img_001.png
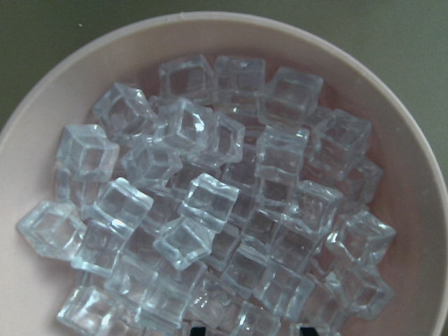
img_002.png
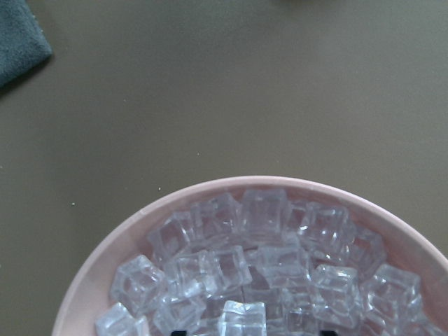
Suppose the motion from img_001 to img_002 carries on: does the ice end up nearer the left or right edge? Right.
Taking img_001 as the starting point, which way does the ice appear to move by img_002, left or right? Right.
